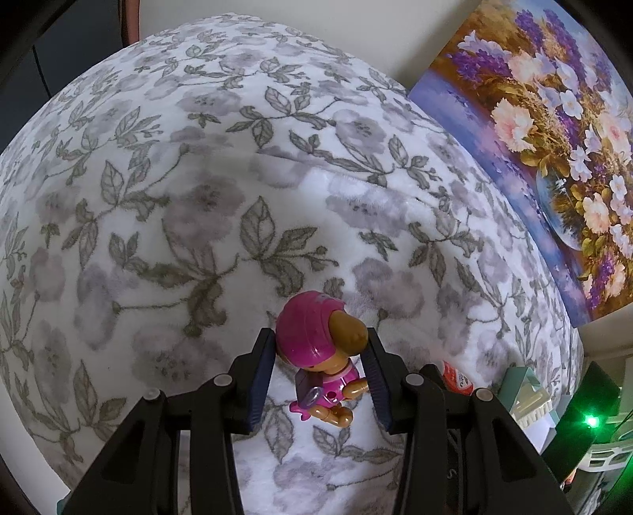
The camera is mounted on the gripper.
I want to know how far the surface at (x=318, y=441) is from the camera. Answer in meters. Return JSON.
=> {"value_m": 0.145}
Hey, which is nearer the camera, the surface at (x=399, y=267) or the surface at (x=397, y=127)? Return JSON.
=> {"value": "surface at (x=399, y=267)"}
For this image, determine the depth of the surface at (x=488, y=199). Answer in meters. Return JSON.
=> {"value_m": 0.271}
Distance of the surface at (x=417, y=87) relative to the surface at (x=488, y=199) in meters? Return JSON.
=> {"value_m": 0.205}
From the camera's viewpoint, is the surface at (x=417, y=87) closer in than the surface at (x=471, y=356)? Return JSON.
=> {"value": false}
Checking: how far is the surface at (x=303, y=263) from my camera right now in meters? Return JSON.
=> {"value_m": 0.177}
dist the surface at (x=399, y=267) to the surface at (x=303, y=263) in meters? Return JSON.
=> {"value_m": 0.083}
